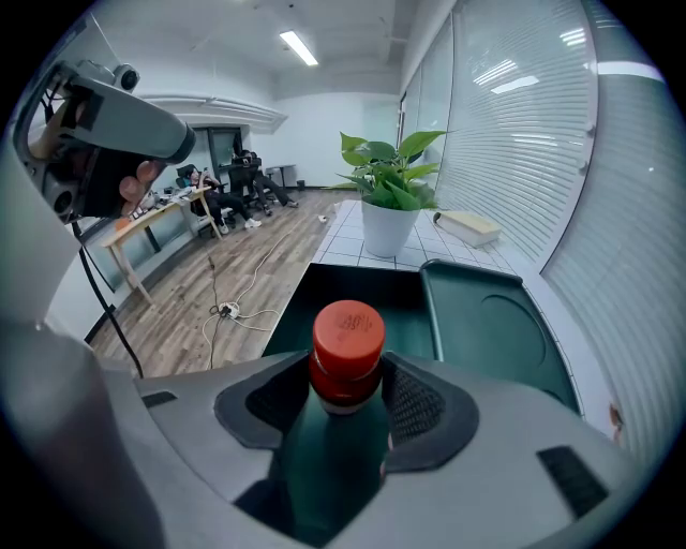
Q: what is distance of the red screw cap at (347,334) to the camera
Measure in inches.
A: 3.0 in.
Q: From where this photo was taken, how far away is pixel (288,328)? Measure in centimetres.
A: 14.3 cm.
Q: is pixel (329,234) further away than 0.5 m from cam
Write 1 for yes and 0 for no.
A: 0
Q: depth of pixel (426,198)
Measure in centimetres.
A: 23.1 cm.
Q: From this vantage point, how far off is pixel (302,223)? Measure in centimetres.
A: 240.8 cm.
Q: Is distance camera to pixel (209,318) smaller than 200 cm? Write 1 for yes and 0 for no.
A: 1
